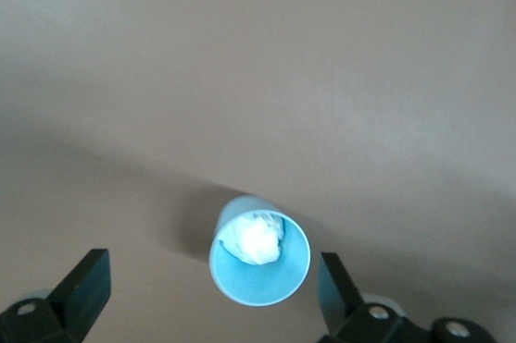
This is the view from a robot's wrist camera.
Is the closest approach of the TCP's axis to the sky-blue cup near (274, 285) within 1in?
no

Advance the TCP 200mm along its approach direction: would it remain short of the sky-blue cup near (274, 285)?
no

